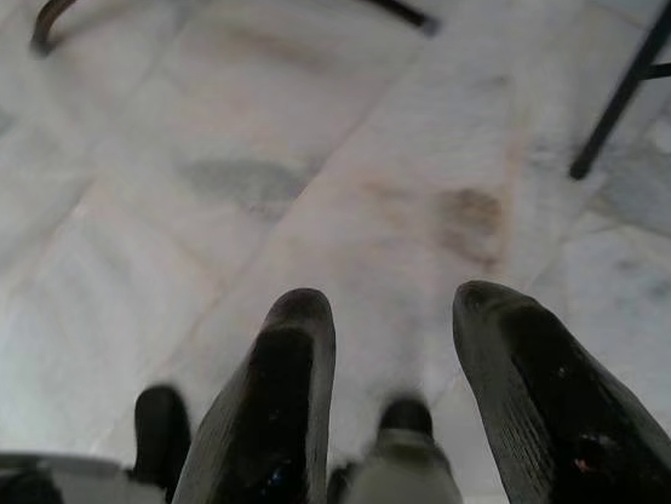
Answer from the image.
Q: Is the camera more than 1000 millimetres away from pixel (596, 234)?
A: nope
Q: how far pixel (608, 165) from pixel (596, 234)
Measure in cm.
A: Just about 9.6 centimetres.
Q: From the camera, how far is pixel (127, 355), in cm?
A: The depth is 69.6 centimetres.
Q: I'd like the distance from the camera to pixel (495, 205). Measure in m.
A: 0.654 metres, roughly.
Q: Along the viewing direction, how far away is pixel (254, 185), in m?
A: Approximately 0.713 metres.
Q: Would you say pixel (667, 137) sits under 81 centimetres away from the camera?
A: yep
